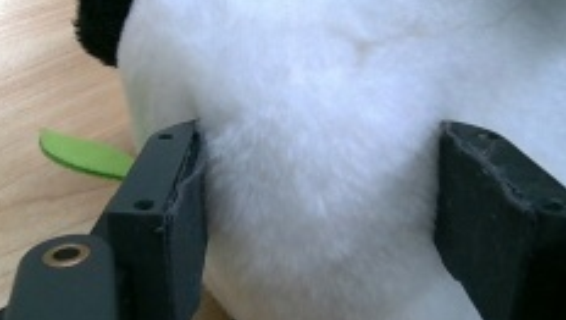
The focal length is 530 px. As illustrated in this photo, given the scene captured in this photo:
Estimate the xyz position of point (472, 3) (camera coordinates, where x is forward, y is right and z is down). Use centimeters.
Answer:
(10.9, 3.9, -3.2)

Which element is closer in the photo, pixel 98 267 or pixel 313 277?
pixel 98 267

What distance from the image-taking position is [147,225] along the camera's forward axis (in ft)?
0.23

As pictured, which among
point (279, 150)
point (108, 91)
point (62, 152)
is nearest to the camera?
point (279, 150)

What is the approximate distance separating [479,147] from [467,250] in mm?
16

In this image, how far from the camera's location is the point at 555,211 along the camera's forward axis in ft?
0.22

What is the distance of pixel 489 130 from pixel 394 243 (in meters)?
0.03

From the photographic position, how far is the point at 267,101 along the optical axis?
90 mm

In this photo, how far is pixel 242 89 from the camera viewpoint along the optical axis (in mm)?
91

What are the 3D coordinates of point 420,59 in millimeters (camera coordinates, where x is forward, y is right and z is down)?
(92, 24, -17)

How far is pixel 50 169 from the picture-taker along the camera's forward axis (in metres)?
0.17

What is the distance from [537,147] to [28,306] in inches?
3.40

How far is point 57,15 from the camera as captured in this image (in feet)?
0.70

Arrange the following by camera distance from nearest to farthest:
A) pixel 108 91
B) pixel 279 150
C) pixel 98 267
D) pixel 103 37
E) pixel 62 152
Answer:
pixel 98 267 < pixel 279 150 < pixel 103 37 < pixel 62 152 < pixel 108 91

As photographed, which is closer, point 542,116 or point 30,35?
point 542,116

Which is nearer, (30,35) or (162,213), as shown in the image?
(162,213)

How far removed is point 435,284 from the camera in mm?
93

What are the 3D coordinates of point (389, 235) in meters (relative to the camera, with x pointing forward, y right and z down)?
(0.091, 0.018, 0.013)

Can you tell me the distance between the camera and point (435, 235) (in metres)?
0.09

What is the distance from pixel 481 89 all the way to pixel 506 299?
3.8 centimetres

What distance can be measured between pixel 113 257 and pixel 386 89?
5.2 cm

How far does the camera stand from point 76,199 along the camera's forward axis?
0.17m
